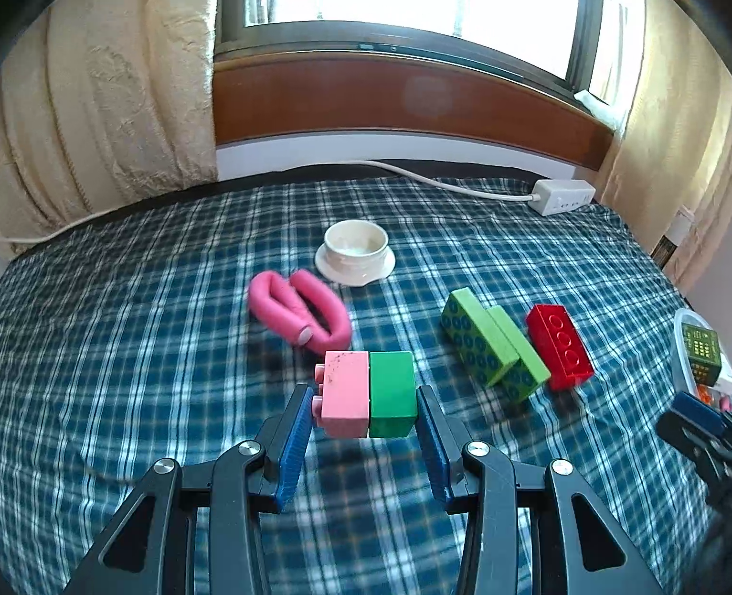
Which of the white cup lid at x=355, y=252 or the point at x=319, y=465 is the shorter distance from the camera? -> point at x=319, y=465
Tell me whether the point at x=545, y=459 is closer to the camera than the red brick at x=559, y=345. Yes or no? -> yes
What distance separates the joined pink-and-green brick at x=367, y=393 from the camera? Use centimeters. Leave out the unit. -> 11.3
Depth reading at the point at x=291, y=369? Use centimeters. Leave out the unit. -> 16.9
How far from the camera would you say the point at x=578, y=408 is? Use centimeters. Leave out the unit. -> 15.7
